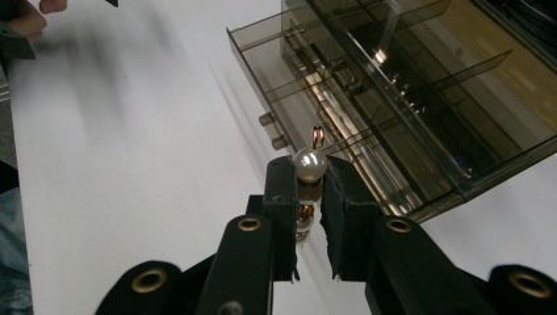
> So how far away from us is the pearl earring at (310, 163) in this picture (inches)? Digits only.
3.6
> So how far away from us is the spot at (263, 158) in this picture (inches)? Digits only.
11.1
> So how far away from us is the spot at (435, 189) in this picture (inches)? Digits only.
7.1
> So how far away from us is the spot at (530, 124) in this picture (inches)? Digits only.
11.4
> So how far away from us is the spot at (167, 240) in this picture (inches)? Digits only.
9.8
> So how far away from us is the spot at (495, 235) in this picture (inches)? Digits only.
9.8
